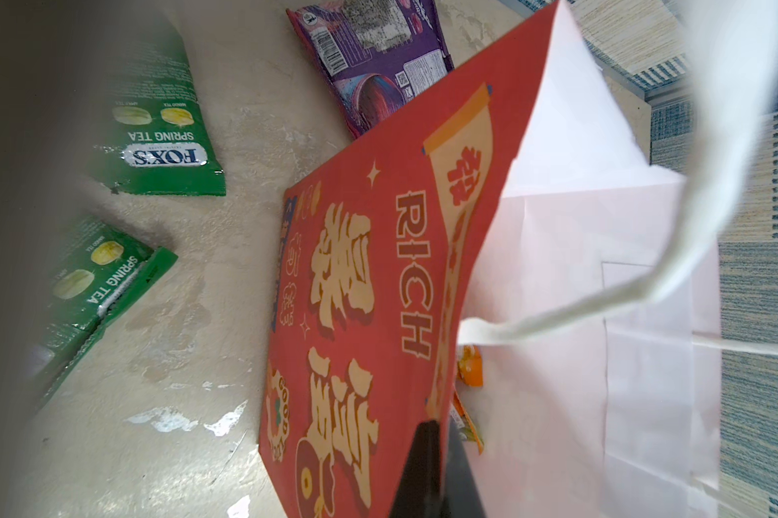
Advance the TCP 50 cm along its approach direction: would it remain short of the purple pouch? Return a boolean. False
